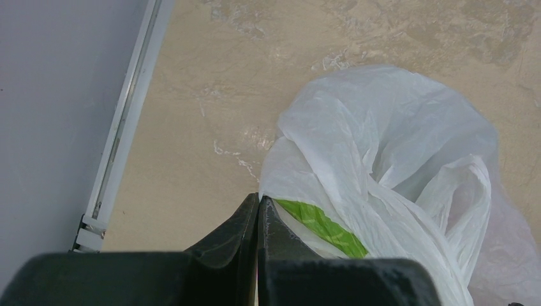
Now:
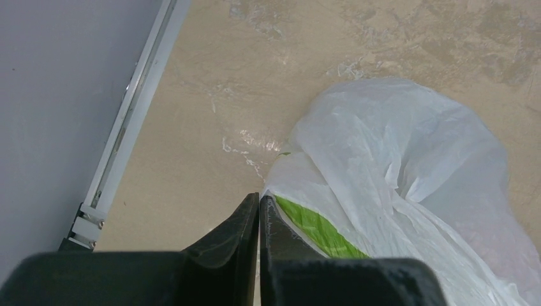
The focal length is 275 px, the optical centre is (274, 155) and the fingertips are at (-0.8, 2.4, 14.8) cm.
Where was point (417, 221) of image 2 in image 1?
[390, 205]
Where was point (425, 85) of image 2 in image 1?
[412, 71]
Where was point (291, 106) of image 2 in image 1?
[279, 104]
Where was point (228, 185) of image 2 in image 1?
[222, 187]
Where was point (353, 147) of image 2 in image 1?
[336, 132]
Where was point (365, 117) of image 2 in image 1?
[347, 101]
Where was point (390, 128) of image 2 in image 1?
[371, 112]
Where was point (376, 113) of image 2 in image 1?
[358, 97]
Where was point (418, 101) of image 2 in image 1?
[400, 83]
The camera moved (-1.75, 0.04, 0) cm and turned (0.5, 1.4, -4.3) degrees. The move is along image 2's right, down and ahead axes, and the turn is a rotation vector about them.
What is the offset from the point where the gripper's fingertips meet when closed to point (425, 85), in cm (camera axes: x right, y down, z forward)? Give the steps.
Match in image 1: (412, 71)
Lens distortion: small
With the camera's turn undone = (412, 71) rotated by (-0.5, -1.4, 4.3) degrees = (409, 85)
Parallax in x = 409 - 425 = -16 px
Pixels from centre = 409 - 274 = 135 px
Depth = (focal length * move right - pixels from centre * move ahead) / parallax = (275 * (-1.75) - 135 * 0) / (-16) = (-481.25 - 0) / (-16) = -481.25 / (-16) = 30.1 cm
Right of the camera ≈ 16.6 cm
Down from the camera ≈ -7.8 cm
Offset = (right, down, depth) - fingertips = (16.6, -7.8, 30.1) - (-0.8, 2.4, 14.8) = (17.4, -10.2, 15.3) cm
Would closing now pinch that exact spot? no
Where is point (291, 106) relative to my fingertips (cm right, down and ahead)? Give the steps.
Match in image 1: (279, 104)
Lens distortion: small
With the camera's turn undone = (279, 104) rotated by (-0.5, -1.4, 4.3) degrees = (276, 107)
Parallax in x = 276 - 291 = -15 px
Pixels from centre = 276 - 274 = 2 px
Depth = (focal length * move right - pixels from centre * move ahead) / parallax = (275 * (-1.75) - 2 * 0) / (-15) = (-481.25 - 0) / (-15) = -481.25 / (-15) = 32.1 cm
Right of the camera = (x - centre x) * depth / focal length = (291 - 274) * 32.1 / 275 = 2.0 cm
Down from the camera = (y - centre y) * depth / focal length = (106 - 155) * 32.1 / 275 = -5.7 cm
Offset = (right, down, depth) - fingertips = (2.0, -5.7, 32.1) - (-0.8, 2.4, 14.8) = (2.8, -8.1, 17.3) cm
Would closing now pinch that exact spot? no
